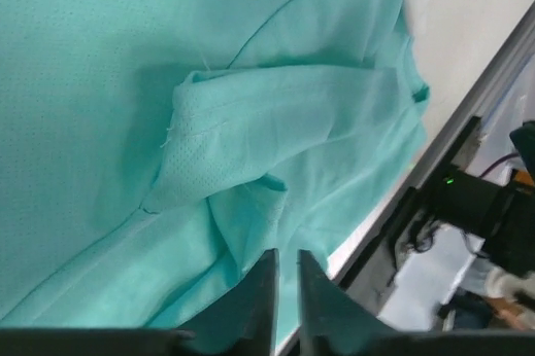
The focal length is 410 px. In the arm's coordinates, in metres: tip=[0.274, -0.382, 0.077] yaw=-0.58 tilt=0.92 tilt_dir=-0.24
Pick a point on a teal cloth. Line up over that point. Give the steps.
Teal cloth: at (268, 123)
Spot straight below the gripper: (195, 208)
Offset right in the image ≈ 0.032 m
Offset up in the image ≈ 0.032 m
Image right, in the arm's axes = (cos(yaw), sin(yaw)) = (cos(-0.58), sin(-0.58)) = (0.836, -0.548)
Image up, in the arm's axes = (-sin(yaw), cos(yaw)) = (0.548, 0.836)
Move = offset right × image right + offset up × image up = 0.032 × (0.836, -0.548) + 0.032 × (0.548, 0.836) = (0.044, 0.009) m
Goal = tip + move = (0.274, -0.382) + (0.044, 0.009) = (0.318, -0.373) m
Distance to move = √(0.044² + 0.009²) = 0.045 m
Lined up before the move (within 0.02 m)? 0.045 ≥ 0.02, so no
